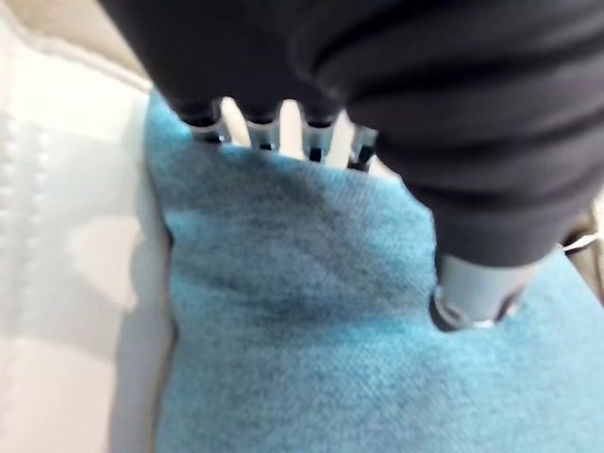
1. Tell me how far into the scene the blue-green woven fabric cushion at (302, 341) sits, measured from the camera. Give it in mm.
That's 106mm.
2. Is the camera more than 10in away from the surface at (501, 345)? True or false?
false
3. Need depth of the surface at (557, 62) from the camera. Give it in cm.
Approximately 3.8cm.
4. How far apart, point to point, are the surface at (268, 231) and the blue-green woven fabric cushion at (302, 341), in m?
Approximately 0.046m.
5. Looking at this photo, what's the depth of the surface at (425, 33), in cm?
It's about 3.9cm away.
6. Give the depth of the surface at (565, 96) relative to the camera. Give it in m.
About 0.041m from the camera.
